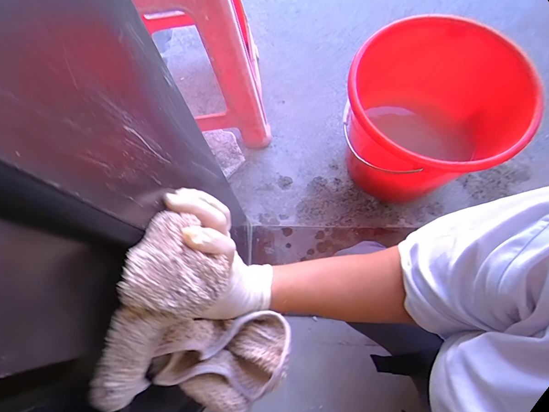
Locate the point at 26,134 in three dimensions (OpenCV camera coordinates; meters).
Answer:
(-0.100, -0.029, 0.127)

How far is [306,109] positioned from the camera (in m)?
0.935

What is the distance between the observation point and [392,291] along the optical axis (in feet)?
1.106

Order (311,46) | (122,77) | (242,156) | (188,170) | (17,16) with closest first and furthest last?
1. (17,16)
2. (122,77)
3. (188,170)
4. (242,156)
5. (311,46)

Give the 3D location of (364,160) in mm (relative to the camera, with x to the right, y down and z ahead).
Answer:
(181, -90, 615)

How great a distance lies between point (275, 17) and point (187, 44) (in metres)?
0.309

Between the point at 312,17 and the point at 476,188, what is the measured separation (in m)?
0.767

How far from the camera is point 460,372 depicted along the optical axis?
9.55 inches

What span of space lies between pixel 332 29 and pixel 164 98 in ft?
3.142

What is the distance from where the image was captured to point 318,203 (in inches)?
32.79

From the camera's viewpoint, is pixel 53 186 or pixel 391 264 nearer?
pixel 53 186

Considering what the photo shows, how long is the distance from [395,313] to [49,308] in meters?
0.319

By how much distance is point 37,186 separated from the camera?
135 mm

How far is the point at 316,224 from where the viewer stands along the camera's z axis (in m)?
0.802

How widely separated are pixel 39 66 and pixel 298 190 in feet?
2.408

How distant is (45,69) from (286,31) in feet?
3.410

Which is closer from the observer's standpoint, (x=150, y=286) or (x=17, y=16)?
(x=17, y=16)

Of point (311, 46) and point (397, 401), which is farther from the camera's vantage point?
point (311, 46)

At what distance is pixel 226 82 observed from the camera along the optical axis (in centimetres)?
67.4

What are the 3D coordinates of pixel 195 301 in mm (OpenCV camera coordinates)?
(-54, 66, 214)

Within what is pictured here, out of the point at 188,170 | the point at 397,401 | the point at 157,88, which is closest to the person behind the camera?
the point at 157,88

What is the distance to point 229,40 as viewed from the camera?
588 mm

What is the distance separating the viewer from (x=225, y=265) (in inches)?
9.39
